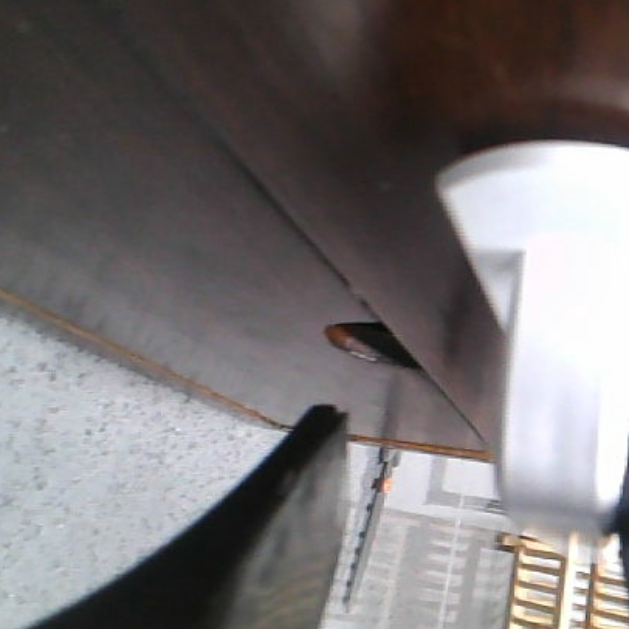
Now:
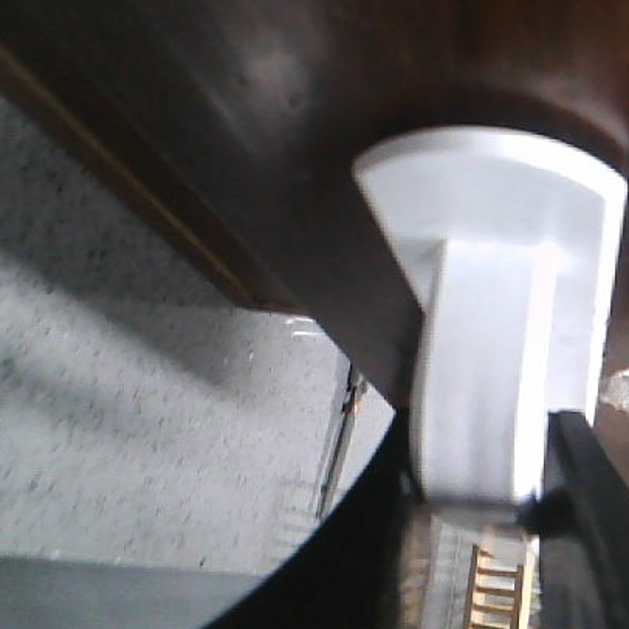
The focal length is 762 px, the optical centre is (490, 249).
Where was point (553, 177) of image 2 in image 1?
moved
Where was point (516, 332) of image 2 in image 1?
moved
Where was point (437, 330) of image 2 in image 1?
moved
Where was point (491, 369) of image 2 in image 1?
moved
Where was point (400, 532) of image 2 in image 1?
on the gripper
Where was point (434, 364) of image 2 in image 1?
moved
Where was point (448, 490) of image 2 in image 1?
moved
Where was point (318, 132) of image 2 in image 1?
moved
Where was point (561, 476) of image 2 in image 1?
on the gripper
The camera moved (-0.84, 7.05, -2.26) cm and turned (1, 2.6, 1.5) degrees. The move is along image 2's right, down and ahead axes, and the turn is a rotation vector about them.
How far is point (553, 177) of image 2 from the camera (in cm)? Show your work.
Match in image 1: it moved, so can't triangulate
Depth by eye ≈ 8.7 cm
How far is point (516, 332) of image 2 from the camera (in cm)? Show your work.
Match in image 1: it moved, so can't triangulate
Depth by eye ≈ 9.6 cm
